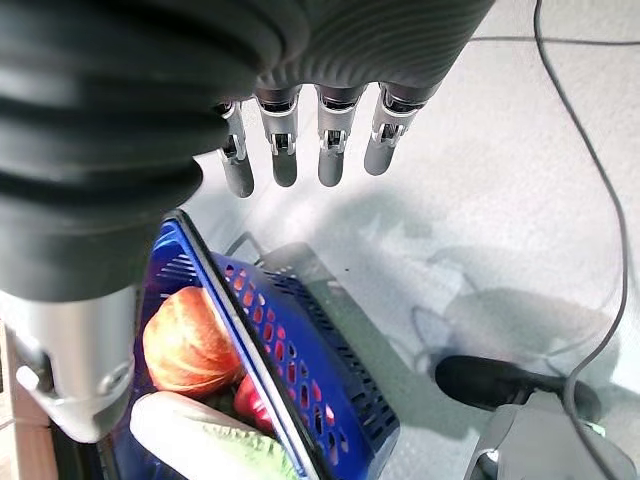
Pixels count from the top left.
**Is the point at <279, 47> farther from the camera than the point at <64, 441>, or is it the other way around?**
point at <64, 441>

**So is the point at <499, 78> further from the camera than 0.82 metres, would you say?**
No.

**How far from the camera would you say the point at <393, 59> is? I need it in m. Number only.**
0.079

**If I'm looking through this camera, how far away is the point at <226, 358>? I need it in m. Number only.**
0.449

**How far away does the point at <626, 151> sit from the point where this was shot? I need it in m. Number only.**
0.471

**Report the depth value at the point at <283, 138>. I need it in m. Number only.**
0.145

